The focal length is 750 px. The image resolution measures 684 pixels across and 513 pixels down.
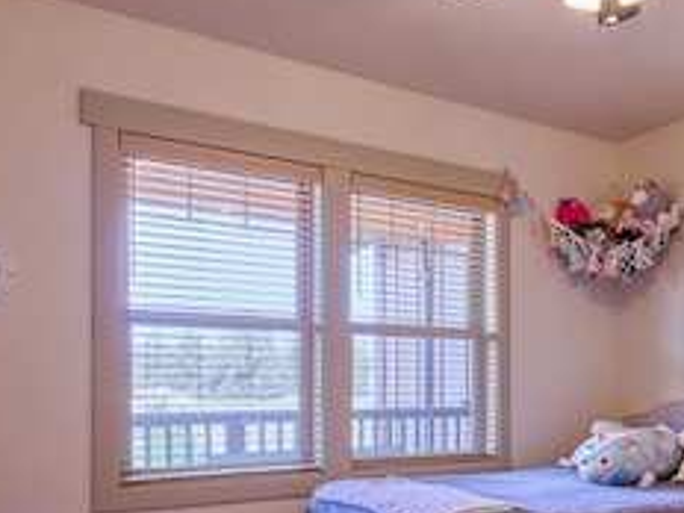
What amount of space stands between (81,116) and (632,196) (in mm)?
2727

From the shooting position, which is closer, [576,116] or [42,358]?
[42,358]

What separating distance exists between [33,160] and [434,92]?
181cm

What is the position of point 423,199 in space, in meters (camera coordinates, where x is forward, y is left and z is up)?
(3.97, -0.45, 0.27)

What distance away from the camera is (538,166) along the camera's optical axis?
4.30 meters

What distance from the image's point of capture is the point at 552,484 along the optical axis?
299 centimetres

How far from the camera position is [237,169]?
11.9 ft

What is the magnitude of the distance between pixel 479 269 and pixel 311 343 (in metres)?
1.05

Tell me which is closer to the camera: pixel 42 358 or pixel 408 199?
pixel 42 358

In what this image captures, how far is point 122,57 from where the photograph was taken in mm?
3514

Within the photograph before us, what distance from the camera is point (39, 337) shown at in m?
3.23

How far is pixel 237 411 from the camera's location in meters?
3.50

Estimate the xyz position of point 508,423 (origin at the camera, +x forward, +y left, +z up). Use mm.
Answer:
(3937, -908, -902)

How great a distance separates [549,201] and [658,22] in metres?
1.42

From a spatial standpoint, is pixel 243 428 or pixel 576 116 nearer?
pixel 243 428

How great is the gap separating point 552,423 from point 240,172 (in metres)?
2.09

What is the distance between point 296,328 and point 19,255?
1.08 meters

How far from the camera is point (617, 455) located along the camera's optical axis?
3.01 meters

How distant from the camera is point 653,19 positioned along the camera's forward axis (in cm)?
302

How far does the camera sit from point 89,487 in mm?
3169

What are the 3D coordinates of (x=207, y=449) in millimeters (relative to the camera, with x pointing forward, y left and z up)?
(3424, 553, -861)
